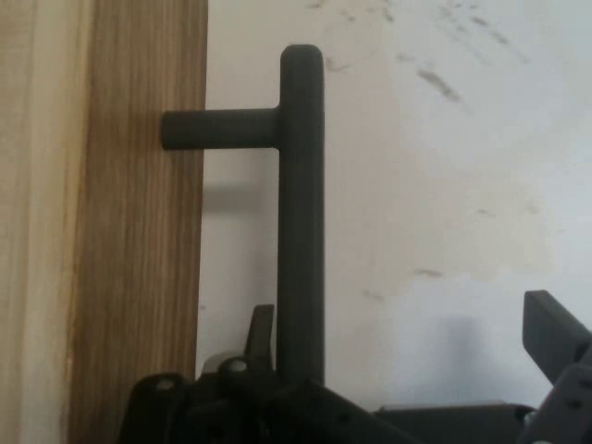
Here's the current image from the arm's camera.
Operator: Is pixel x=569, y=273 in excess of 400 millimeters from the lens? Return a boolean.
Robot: False
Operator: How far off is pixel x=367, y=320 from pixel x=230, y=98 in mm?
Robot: 121 millimeters
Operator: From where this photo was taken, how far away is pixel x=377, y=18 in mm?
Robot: 263 millimeters
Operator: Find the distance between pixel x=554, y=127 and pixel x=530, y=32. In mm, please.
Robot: 45 millimeters
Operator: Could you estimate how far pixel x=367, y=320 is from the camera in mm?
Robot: 238 millimeters
